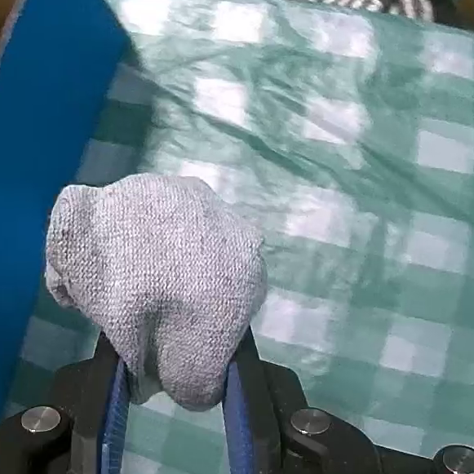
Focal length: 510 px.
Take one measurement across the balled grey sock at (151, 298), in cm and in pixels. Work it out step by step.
True size: about 5.3 cm
Endpoints: (138, 404), (167, 175)
Apparent size = sqrt((167 - 138)^2 + (404 - 175)^2) = 231 px
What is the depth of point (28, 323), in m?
0.304
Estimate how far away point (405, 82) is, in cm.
27.5
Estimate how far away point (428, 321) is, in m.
0.242
